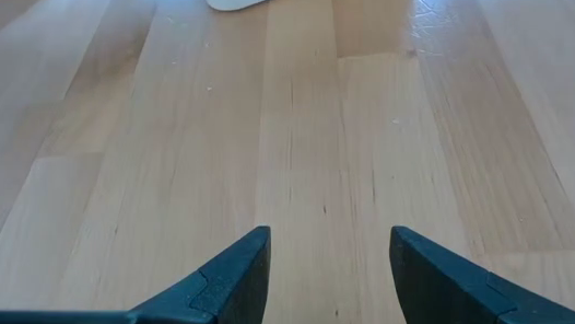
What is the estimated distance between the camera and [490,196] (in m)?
0.156

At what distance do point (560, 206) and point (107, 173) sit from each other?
8.90 inches

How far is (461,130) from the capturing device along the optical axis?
0.178 m

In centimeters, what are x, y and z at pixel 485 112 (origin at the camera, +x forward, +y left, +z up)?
(18.2, -10.3, 2.6)

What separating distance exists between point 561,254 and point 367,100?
0.115 m

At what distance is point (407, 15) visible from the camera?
0.777 feet

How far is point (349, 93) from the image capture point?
205mm

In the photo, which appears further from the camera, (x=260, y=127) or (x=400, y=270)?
(x=260, y=127)

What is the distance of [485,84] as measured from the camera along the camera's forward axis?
0.192 meters

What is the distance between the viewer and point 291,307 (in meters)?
0.143

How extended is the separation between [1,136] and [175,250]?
161mm

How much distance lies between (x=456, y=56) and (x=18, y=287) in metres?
0.263

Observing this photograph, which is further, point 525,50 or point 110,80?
point 110,80

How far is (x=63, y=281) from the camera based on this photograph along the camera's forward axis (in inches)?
6.57

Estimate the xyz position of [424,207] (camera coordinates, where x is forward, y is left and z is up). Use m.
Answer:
(0.158, -0.062, -0.021)

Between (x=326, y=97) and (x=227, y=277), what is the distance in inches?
6.00

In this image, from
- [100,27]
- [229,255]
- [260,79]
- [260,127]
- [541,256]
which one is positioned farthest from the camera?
[100,27]

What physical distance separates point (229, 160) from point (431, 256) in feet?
0.429

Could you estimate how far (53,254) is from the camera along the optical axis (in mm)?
176

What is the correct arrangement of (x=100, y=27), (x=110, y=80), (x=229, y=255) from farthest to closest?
(x=100, y=27) > (x=110, y=80) > (x=229, y=255)

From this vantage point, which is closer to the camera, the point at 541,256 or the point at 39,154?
the point at 541,256

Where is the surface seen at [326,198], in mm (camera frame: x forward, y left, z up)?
(169, -19, -18)

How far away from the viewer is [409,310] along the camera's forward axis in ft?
0.292
